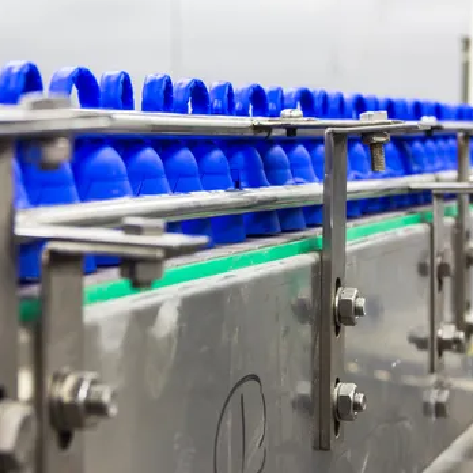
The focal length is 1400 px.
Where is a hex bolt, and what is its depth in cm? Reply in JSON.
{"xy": [48, 146], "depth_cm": 53.3}
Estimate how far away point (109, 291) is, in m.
0.642
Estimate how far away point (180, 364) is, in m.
0.677
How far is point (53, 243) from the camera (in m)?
0.555
